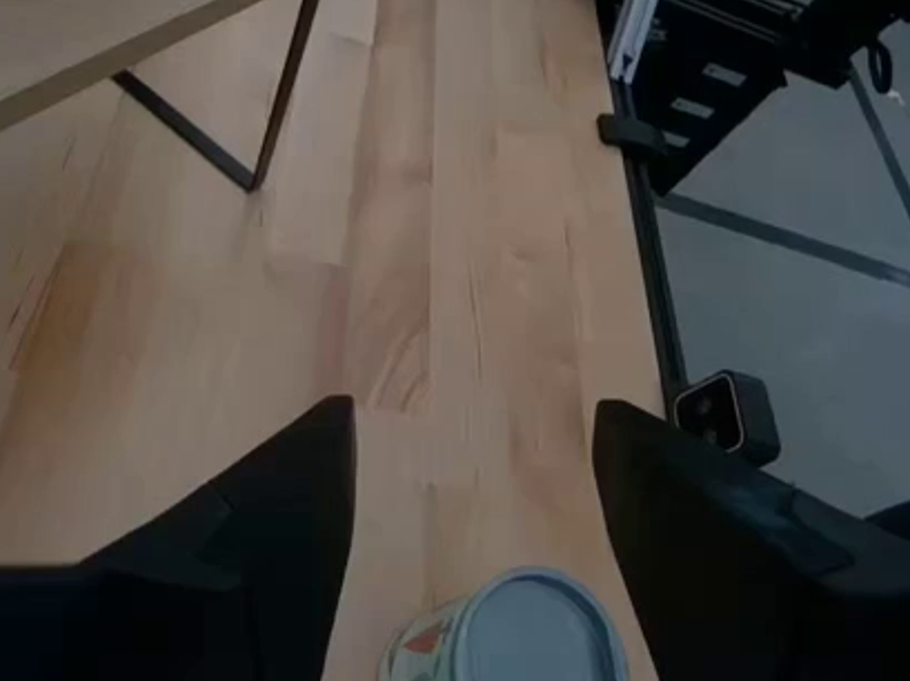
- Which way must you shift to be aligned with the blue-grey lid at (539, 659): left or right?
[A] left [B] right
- [B]
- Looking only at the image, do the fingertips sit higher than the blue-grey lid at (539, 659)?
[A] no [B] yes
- [B]
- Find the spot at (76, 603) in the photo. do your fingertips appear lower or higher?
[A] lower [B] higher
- [B]
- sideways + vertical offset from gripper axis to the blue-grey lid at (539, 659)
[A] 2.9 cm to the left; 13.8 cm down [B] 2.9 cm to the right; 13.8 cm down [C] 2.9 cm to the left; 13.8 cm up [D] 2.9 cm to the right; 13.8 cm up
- [B]
